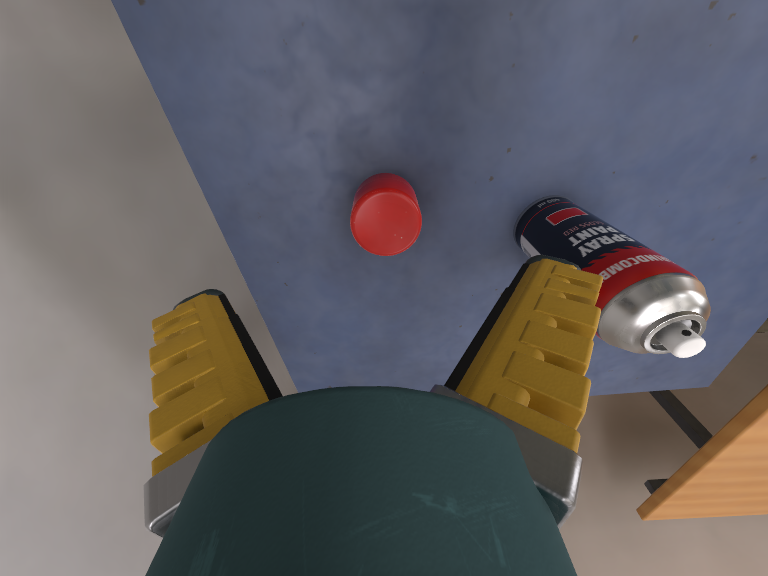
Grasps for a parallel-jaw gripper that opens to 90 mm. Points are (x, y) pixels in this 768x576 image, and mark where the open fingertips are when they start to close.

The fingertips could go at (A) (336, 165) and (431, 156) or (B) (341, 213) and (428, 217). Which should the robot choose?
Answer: B

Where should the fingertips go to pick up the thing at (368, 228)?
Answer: [[342, 213], [429, 209]]

